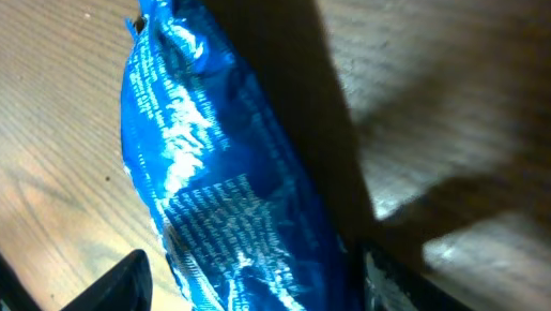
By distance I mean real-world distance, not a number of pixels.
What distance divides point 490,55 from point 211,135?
5.6 cm

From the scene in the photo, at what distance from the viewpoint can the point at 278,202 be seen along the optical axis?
7.9 centimetres

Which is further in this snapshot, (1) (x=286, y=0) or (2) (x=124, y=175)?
(2) (x=124, y=175)

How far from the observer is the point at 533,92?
0.065m

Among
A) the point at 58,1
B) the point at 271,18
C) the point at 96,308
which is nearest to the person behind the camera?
the point at 96,308

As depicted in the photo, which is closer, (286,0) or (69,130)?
(286,0)

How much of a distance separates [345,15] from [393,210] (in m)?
0.047

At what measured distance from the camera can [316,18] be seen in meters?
0.081

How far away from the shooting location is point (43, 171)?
0.204 metres

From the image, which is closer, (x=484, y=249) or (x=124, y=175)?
(x=484, y=249)

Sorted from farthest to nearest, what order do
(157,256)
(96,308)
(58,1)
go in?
(157,256) > (58,1) > (96,308)

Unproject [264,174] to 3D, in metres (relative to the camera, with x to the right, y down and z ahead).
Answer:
(-0.003, 0.004, 0.078)

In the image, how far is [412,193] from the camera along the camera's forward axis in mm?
84

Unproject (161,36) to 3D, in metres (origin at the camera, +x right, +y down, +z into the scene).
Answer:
(-0.026, -0.027, 0.077)

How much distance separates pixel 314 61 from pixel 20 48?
0.167 meters

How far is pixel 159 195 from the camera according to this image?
0.273 ft

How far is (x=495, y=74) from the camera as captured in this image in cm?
6.7

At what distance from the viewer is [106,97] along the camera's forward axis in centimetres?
13.8

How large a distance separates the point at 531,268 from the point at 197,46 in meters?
0.084

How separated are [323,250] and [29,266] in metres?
0.331

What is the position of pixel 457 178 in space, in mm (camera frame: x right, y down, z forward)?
(38, 5, 77)

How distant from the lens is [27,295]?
0.339 metres

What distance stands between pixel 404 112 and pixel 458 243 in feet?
0.106
